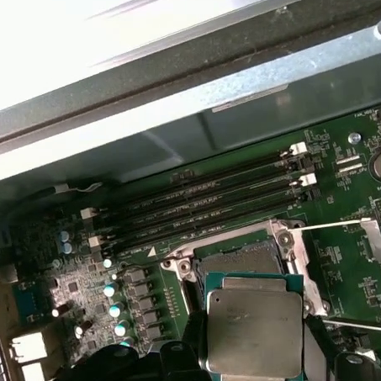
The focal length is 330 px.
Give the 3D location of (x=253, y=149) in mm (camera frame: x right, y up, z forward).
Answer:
(42, 28, 229)

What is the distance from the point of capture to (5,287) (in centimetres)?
23.1

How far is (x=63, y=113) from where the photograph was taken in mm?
89

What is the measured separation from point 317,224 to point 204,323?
0.379 feet

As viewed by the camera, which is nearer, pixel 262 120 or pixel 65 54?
pixel 262 120

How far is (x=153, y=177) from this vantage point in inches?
9.44

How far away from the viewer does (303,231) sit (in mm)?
225

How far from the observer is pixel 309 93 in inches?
5.87

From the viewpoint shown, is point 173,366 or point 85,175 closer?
point 173,366

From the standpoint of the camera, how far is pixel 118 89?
0.285 feet

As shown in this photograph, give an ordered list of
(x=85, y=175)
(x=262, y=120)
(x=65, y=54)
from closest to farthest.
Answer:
(x=262, y=120) < (x=85, y=175) < (x=65, y=54)

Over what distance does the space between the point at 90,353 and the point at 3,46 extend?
26.4 centimetres

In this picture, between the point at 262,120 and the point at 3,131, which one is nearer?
the point at 3,131

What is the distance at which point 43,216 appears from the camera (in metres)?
0.25

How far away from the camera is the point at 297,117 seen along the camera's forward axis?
7.67 inches

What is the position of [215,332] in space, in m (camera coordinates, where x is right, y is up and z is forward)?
(0.011, -0.064, 0.148)

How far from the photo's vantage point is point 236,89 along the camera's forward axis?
8.5 centimetres

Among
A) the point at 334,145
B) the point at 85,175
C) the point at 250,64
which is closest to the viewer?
the point at 250,64

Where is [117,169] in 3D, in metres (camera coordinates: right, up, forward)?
(-0.046, 0.013, 0.211)

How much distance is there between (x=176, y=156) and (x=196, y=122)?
68mm

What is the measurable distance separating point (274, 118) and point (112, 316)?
0.18 m

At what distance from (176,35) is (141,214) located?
0.468 ft

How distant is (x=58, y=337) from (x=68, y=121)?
202 mm
